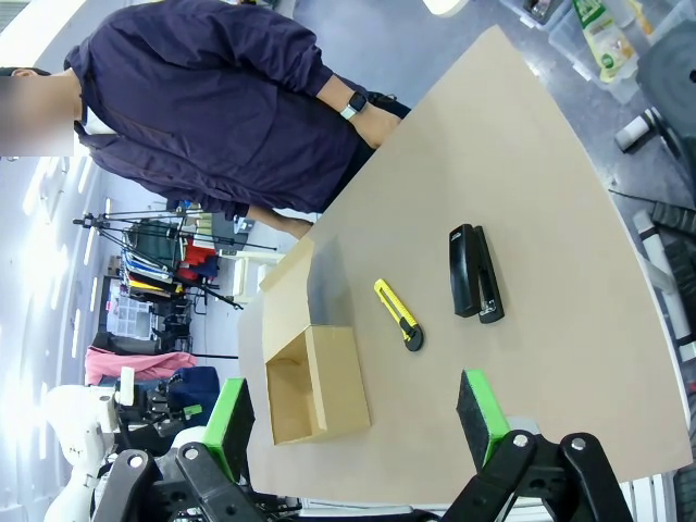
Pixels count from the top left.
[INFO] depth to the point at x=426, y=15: 1.90 m
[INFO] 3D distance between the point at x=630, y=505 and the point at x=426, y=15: 2.34 m
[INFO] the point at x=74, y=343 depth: 4.98 m
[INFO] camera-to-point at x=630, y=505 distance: 0.34 m
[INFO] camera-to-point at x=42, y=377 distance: 3.93 m
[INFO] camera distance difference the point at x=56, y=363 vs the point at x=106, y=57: 3.83 m
